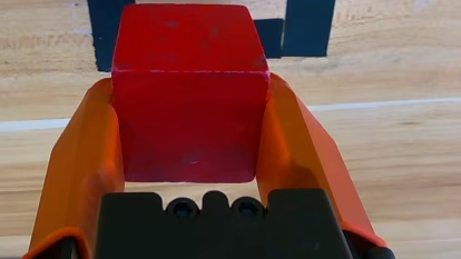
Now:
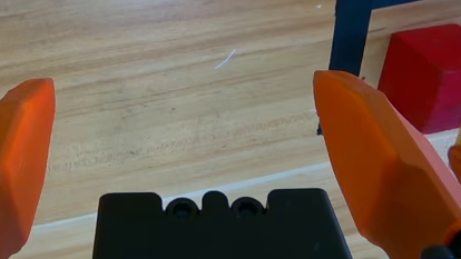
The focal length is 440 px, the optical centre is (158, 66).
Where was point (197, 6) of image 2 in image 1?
out of view
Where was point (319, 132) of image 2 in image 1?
[100, 68]
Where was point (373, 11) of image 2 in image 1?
out of view
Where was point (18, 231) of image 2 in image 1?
on the gripper
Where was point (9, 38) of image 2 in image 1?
out of view
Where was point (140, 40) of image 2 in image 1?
out of view
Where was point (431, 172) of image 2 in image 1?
on the gripper
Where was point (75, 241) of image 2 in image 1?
out of view
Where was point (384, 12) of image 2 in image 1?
out of view
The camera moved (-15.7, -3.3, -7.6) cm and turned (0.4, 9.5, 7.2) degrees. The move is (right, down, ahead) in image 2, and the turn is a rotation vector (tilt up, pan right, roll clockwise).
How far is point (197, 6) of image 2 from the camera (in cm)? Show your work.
Same point in image 1: out of view, so can't triangulate
Estimated depth ~ 20.4 cm
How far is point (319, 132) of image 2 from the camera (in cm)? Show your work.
Same point in image 1: (100, 68)
Lens distortion: small
Corrected for the turn = (100, 68) rotated by (-0.4, -9.5, -7.2) degrees = (25, 83)
Shift in x = 25 - 319 = -294 px
Pixels from centre = 25 - 158 = -133 px
Depth = (focal length * move right - pixels from centre * move ahead) / shift = (440 * (-15.7) - (-133) * (-7.6)) / (-294) = (-6908 - 1010.8) / (-294) = -7918.8 / (-294) = 26.9 cm
